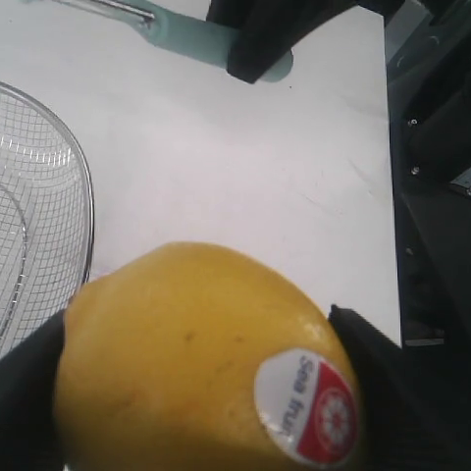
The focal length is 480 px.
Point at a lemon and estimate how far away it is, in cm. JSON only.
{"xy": [193, 342], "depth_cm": 8.0}
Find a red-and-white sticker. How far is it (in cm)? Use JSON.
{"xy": [304, 399], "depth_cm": 7.9}
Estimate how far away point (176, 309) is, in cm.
8.4
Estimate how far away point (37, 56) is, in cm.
47.3
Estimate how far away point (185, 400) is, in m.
0.076
